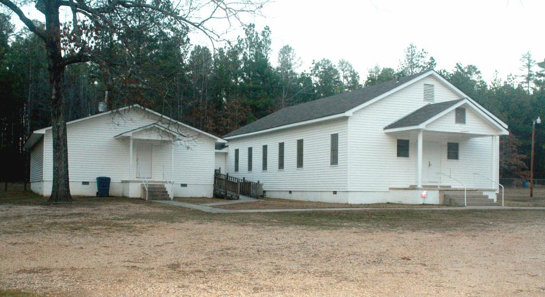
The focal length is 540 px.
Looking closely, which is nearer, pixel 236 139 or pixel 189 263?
pixel 189 263

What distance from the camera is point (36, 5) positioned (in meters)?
20.8

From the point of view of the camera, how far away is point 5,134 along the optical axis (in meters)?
56.5

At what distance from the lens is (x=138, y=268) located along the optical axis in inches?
337

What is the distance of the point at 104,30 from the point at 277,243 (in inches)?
450

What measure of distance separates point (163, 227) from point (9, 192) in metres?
22.6

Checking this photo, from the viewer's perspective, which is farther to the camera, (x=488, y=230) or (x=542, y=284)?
(x=488, y=230)

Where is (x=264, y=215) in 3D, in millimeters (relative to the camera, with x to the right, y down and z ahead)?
(-271, 2162, 17469)

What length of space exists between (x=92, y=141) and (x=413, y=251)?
2074 centimetres

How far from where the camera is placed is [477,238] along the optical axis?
12.7m

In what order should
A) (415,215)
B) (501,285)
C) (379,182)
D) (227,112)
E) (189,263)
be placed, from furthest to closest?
(227,112) → (379,182) → (415,215) → (189,263) → (501,285)

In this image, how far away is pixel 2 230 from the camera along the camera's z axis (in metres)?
12.9

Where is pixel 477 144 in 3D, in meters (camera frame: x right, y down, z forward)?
(10.51, -0.18, 27.86)

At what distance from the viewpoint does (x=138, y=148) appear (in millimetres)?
28469

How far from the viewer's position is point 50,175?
26.7 meters

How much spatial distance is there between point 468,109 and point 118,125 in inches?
675

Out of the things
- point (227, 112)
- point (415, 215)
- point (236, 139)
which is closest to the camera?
point (415, 215)

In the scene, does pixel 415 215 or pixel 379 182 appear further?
pixel 379 182

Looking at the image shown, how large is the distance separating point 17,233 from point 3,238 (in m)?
0.94

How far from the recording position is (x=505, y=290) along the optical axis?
742cm

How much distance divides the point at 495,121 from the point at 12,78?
46061 mm

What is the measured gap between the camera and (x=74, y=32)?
1886 centimetres

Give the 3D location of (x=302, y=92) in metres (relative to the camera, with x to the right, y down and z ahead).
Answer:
(3.42, -6.31, 61.41)
